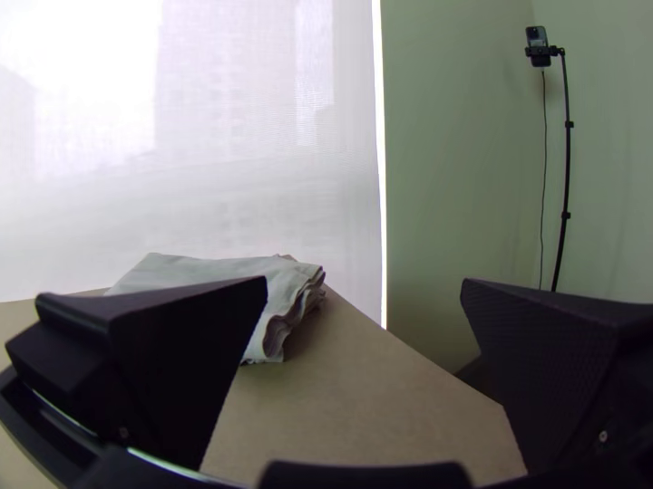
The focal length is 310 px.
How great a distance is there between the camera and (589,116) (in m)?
0.875

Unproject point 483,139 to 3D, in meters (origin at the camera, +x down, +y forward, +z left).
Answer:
(-0.335, 0.872, -0.505)

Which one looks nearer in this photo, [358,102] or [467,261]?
[358,102]

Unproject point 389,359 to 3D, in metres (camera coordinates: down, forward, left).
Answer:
(0.117, 0.294, -0.060)

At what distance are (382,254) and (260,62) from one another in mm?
538

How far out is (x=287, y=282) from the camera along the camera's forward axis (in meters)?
0.349

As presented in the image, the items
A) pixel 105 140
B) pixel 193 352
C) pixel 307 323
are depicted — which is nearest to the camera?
pixel 193 352

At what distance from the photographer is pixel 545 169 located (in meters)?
1.107

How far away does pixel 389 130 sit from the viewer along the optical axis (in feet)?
2.325

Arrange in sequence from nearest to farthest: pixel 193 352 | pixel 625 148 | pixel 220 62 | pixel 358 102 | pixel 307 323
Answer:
pixel 193 352, pixel 307 323, pixel 220 62, pixel 358 102, pixel 625 148

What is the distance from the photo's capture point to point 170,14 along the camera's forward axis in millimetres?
415

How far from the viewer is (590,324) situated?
0.135 feet

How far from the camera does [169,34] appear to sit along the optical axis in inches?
16.95

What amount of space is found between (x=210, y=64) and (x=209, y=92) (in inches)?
2.22

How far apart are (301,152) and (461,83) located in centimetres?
55.3

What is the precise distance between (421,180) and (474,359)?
0.888 meters

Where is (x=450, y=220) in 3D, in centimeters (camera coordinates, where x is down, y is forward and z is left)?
(-6.7, 87.8, -36.8)

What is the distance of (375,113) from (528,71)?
2.780 ft

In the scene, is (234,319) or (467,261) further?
(467,261)

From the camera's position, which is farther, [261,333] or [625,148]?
[625,148]

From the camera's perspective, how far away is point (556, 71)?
3.033 feet

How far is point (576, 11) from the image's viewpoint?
742mm

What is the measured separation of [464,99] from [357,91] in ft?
1.258
